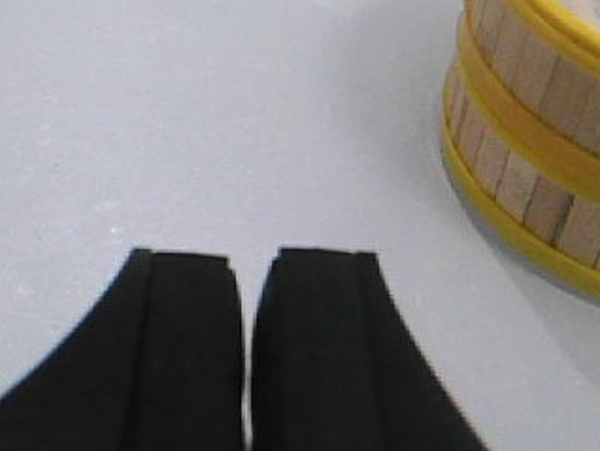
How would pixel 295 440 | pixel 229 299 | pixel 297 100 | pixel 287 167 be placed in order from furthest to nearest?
pixel 297 100 → pixel 287 167 → pixel 229 299 → pixel 295 440

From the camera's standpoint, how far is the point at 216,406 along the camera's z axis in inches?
3.49

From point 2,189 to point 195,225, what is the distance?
98mm

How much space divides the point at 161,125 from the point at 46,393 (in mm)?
411

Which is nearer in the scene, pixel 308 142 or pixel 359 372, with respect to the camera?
pixel 359 372

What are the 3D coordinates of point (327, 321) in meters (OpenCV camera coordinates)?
(0.003, 0.010, 0.102)

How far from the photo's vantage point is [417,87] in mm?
522

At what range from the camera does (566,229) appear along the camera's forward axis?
41.9cm

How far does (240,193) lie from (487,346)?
136 millimetres

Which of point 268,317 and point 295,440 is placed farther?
point 268,317

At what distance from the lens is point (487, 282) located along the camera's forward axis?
439mm

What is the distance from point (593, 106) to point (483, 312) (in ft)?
0.357

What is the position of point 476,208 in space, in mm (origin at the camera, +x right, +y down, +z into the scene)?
(87, -9, 463)

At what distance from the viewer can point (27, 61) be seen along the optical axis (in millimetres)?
514

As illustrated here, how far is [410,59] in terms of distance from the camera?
1.760 feet

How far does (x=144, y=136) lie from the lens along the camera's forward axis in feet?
1.578

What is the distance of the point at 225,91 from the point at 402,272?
148 millimetres

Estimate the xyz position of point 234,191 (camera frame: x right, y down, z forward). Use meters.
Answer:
(-0.032, -0.017, 0.462)

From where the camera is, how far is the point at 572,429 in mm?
395

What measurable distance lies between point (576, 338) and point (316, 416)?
1.172 feet

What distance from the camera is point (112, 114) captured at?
0.490 metres

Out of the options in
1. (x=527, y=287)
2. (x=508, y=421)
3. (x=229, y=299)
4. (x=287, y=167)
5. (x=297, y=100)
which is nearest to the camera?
(x=229, y=299)

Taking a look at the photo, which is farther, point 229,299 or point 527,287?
point 527,287
